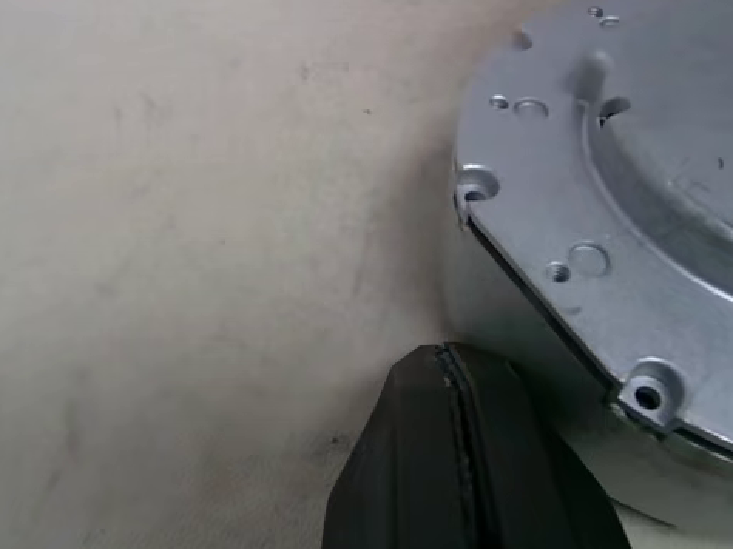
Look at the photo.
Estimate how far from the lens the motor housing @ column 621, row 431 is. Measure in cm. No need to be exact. 7 cm.
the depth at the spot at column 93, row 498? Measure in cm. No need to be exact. I'd say 9 cm.
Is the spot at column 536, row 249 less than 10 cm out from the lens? yes
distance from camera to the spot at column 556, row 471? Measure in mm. Maybe 63 mm.
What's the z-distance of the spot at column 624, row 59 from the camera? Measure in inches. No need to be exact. 4 in.
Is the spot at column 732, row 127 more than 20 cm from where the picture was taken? no
